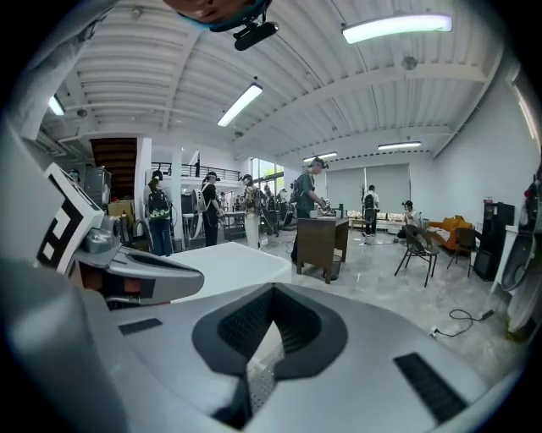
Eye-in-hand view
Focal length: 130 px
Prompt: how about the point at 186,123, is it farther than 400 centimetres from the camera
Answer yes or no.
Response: no

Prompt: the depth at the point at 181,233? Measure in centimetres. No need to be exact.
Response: Estimated at 256 centimetres.

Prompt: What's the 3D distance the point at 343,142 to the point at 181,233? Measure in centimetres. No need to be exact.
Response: 494 centimetres

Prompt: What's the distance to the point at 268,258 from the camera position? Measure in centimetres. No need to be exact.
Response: About 82 centimetres.

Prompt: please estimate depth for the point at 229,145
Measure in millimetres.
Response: About 3349 millimetres.

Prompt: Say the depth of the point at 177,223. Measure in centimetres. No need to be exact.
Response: 249 centimetres from the camera.

